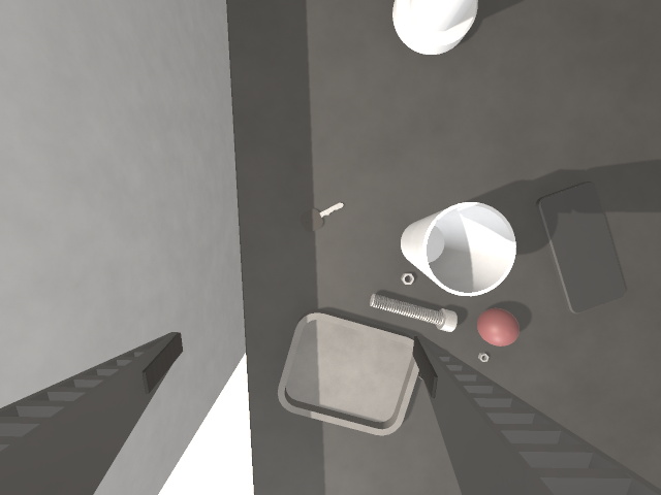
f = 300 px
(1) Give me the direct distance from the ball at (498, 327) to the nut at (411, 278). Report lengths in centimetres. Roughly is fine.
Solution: The distance is about 10cm.
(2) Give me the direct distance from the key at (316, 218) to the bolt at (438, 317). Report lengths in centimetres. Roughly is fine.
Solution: The distance is about 18cm.
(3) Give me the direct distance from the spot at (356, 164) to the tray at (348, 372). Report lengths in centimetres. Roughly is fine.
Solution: The distance is about 25cm.
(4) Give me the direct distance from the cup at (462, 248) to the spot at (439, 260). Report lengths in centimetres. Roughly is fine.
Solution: The distance is about 4cm.
